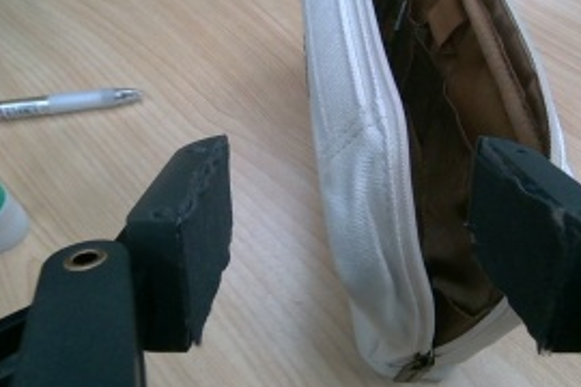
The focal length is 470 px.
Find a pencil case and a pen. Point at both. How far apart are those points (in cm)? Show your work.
Pencil case: pixel (427, 78), depth ≈ 23.5 cm
Pen: pixel (91, 99), depth ≈ 28.4 cm
Gap across the image ≈ 19.2 cm
Depth gap = 28.4 - 23.5 = 4.9 cm
Distance = sqrt(gap across the image^2 + depth gap^2) = sqrt(19.2^2 + 4.9^2) = 19.8 cm
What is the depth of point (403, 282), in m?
0.134
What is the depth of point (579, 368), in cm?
19.9
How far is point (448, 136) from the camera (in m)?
0.211
